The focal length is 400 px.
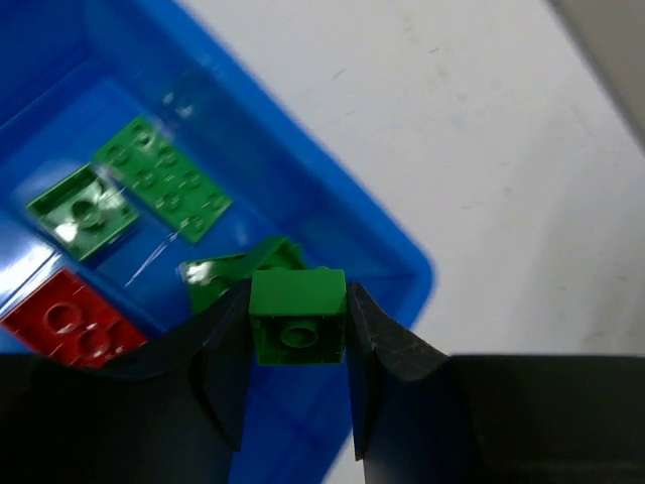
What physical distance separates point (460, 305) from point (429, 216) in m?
0.070

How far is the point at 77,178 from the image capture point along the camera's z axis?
0.556 feet

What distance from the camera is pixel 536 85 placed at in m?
0.354

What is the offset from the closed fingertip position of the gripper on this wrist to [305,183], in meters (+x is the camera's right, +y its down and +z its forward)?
(0.001, -0.044, 0.020)

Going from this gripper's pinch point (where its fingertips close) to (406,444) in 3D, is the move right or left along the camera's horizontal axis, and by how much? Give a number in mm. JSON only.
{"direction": "right", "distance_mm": 19}

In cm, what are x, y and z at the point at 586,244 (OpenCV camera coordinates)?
(25.4, -0.1, 36.7)

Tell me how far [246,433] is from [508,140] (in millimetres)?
300

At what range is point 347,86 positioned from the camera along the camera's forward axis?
0.265 meters

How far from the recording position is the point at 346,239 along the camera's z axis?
0.187 meters

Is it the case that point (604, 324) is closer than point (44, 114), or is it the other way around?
point (44, 114)

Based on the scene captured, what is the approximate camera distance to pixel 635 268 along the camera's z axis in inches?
15.77

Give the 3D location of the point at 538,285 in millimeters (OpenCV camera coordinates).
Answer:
(190, 34, 333)

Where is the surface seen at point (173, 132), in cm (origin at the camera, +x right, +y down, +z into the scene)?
(-7.3, -5.9, 20.4)

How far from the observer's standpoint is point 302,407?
0.577 feet

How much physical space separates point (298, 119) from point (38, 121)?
0.137 meters

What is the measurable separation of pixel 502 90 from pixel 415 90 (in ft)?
0.315

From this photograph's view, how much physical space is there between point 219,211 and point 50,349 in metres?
0.096

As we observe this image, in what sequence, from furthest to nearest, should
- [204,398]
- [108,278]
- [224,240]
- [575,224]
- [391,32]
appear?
1. [575,224]
2. [391,32]
3. [224,240]
4. [108,278]
5. [204,398]

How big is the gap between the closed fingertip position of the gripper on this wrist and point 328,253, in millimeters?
67

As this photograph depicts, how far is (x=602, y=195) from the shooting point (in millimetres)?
385

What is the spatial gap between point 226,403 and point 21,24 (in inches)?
5.91

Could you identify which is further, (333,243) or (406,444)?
(333,243)

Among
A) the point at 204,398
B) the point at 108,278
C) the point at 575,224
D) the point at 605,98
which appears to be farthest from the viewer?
the point at 605,98

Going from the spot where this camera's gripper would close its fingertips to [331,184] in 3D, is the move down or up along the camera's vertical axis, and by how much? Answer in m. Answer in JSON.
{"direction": "up", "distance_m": 0.042}

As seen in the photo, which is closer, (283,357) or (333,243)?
(283,357)

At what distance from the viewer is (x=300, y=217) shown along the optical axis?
0.650 ft

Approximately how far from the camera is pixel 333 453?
147mm
